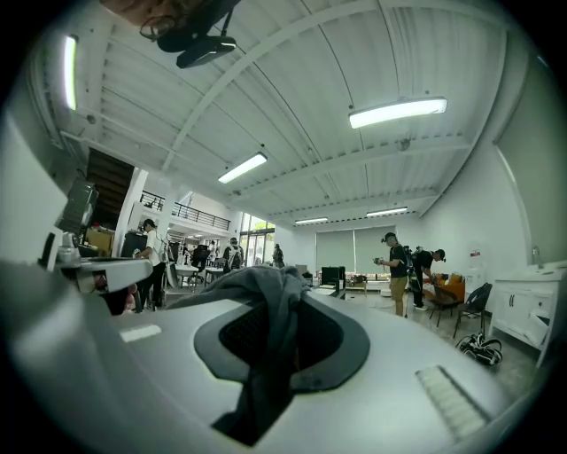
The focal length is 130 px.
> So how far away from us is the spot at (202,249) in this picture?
337cm
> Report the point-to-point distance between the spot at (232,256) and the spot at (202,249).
117cm
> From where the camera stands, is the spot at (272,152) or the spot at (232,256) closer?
the spot at (272,152)
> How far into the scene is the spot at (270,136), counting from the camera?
178cm
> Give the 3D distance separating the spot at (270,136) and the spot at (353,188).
226cm
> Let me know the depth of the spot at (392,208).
312cm
